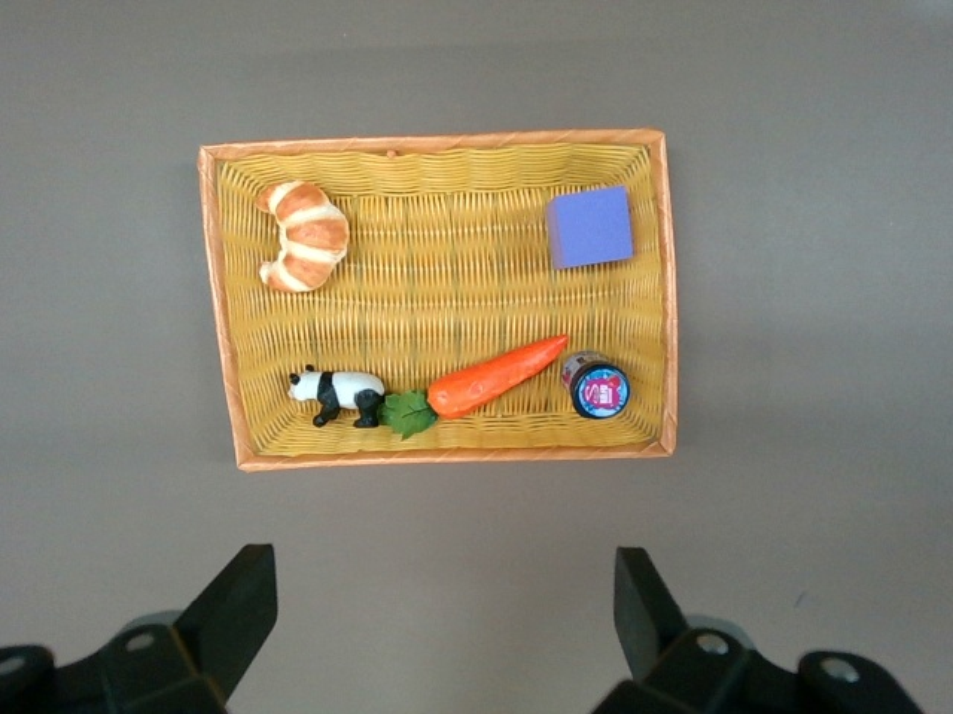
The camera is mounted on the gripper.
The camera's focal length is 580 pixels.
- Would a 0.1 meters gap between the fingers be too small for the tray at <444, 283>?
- Yes.
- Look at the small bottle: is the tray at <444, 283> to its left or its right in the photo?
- Left.
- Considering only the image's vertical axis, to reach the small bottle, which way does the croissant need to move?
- Down.
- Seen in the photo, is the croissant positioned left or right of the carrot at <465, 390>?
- Left.
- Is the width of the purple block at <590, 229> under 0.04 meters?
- No.
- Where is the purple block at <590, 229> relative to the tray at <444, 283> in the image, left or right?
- Right.
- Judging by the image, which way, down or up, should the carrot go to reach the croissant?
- Up.
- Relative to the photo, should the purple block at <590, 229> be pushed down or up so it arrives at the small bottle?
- Down.
